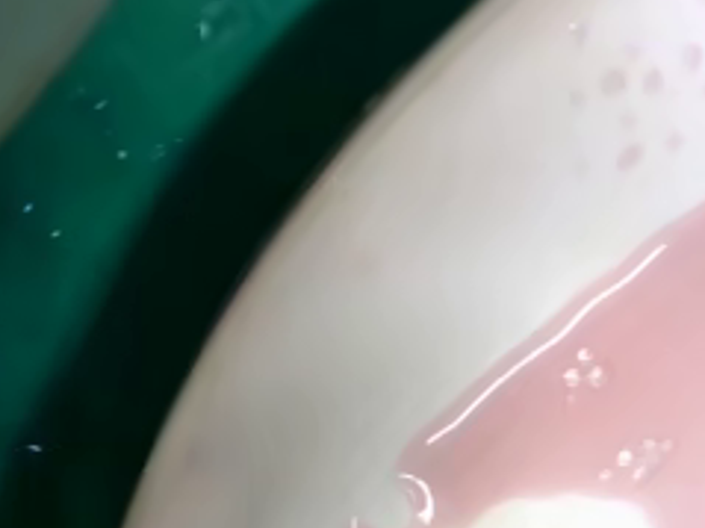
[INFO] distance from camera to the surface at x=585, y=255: 4 inches
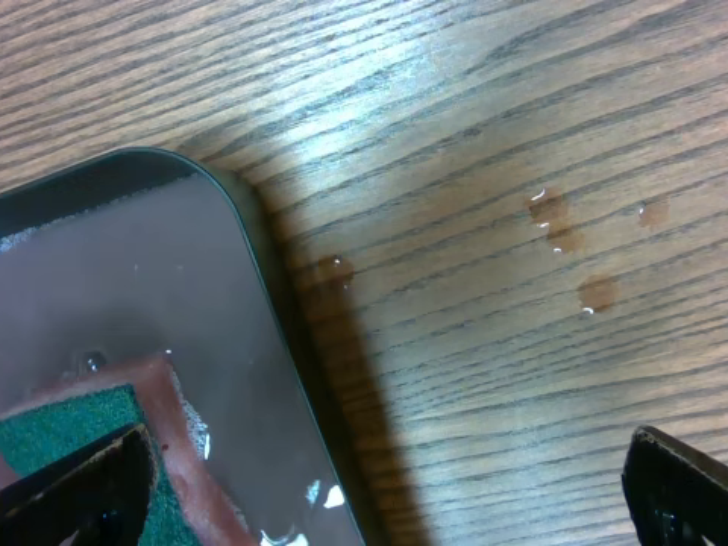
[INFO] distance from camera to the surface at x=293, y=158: 6 inches
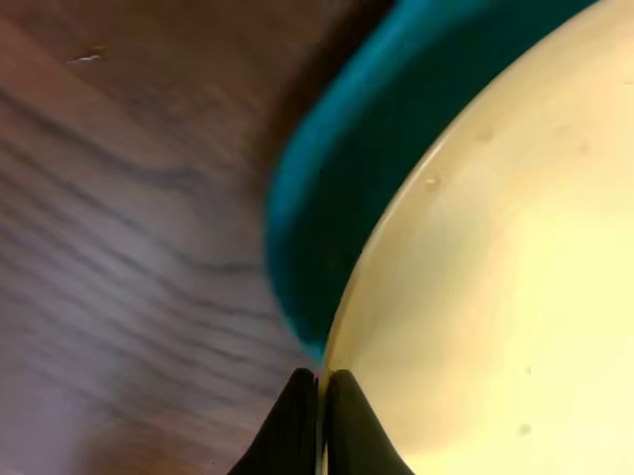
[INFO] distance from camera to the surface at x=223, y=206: 4 inches
